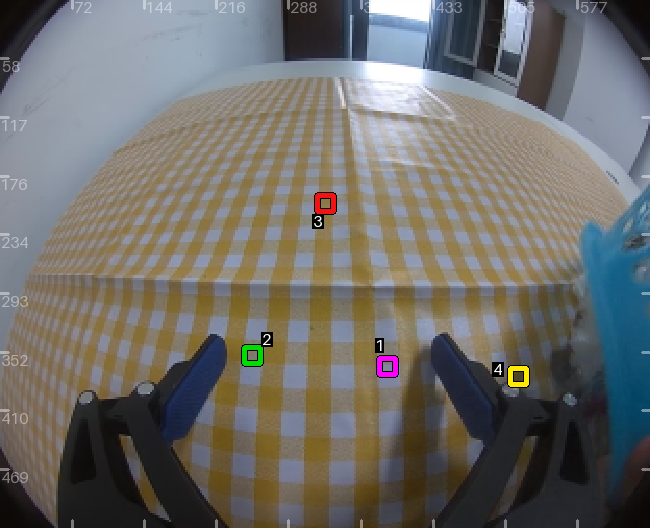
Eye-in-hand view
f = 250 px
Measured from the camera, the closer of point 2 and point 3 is point 2.
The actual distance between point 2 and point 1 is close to 66 millimetres.
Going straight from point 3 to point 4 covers 170 millimetres.
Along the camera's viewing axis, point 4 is 101 millimetres out.
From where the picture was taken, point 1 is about 111 millimetres away.
